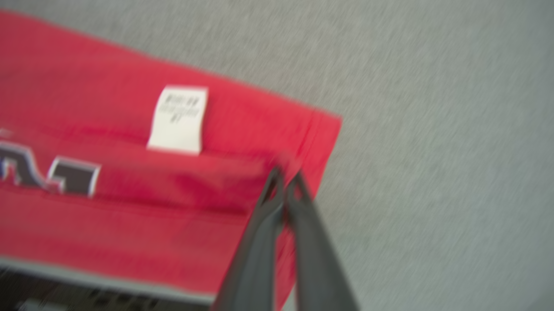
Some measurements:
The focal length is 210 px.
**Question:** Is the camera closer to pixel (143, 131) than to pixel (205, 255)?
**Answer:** Yep

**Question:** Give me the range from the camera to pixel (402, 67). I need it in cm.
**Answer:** Pixel (402, 67) sits about 16.4 centimeters away.

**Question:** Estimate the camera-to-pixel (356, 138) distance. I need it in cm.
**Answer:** I'd say 16.1 centimeters.

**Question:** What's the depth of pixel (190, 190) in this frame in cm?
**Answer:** Approximately 14.2 centimeters.

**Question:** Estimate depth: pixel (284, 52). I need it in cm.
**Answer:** The depth is 14.8 centimeters.

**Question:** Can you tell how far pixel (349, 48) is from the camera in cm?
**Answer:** It's 15.5 centimeters away.

